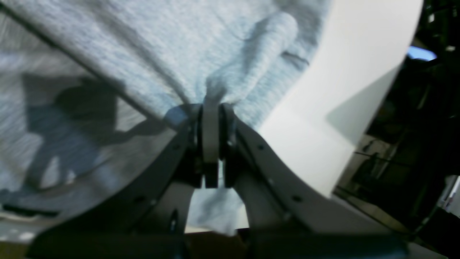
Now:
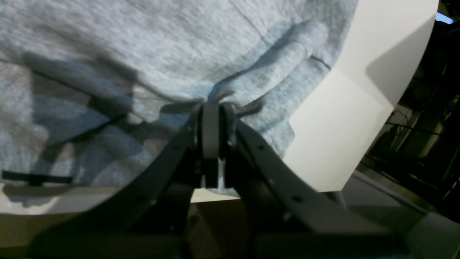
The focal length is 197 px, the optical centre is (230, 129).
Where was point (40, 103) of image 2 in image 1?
[43, 154]
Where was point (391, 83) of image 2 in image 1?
[353, 127]
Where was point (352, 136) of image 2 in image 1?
[320, 173]
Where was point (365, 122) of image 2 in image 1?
[332, 160]
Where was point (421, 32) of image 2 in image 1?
[376, 87]
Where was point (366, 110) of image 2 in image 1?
[332, 151]
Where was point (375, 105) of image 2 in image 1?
[339, 146]
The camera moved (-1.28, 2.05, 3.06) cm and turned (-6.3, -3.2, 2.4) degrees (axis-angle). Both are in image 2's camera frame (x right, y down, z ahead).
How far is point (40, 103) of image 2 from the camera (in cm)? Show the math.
In image 1: (43, 154)
Lens distortion: small
Without the rotation = (43, 154) rotated by (6.3, 3.2, -2.4) degrees = (65, 139)
Disparity in y = 139 - 103 = 36 px
Pixels from centre = 139 - 129 = 10 px
Depth = (focal length × move down - pixels from centre × move ahead) / disparity = (197 × 2.05 - 10 × 3.06) / 36 = (403.85 - 30.6) / 36 = 373.25 / 36 = 10.4 cm
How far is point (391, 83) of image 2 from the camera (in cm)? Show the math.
In image 1: (353, 127)
Lens distortion: small
Without the rotation = (353, 127) rotated by (6.3, 3.2, -2.4) degrees = (369, 99)
Disparity in x = 369 - 391 = -22 px
Pixels from centre = 369 - 230 = 139 px
Depth = (focal length × move right - pixels from centre × move ahead) / disparity = (197 × (-1.28) - 139 × 3.06) / (-22) = (-252.16 - 425.34) / (-22) = -677.5 / (-22) = 30.8 cm
